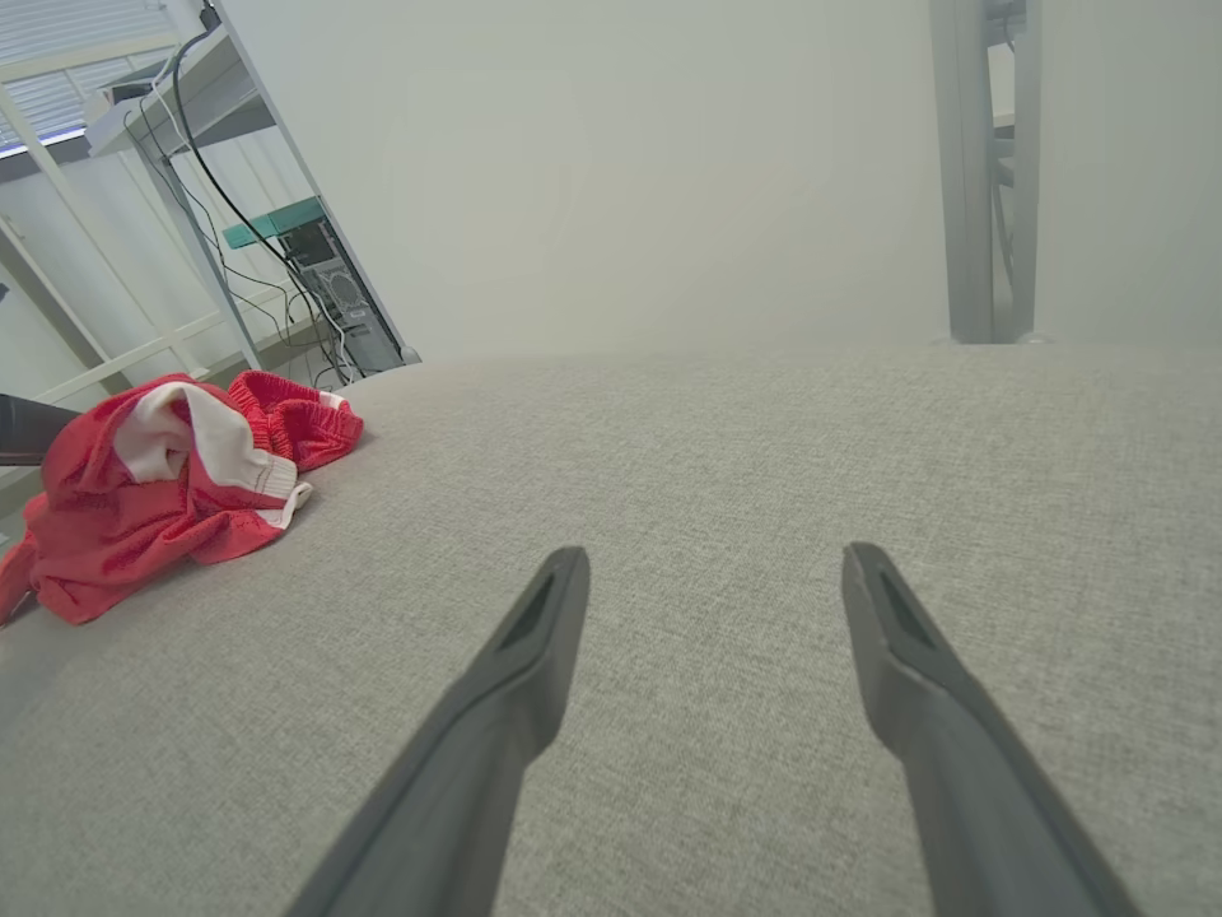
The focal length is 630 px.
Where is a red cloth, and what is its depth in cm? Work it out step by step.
Location: (173, 466)
Endpoints: (116, 396), (184, 556)
Size in pixels = sqrt((184 - 116)**2 + (556 - 396)**2) = 174 px
Real size ~ 7.7 cm
Depth = focal length * real size / size in pixels = 630 * 7.7 / 174 = 27.9 cm
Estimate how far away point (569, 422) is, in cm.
32.9
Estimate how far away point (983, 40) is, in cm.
44.3
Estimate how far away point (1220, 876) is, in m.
0.094
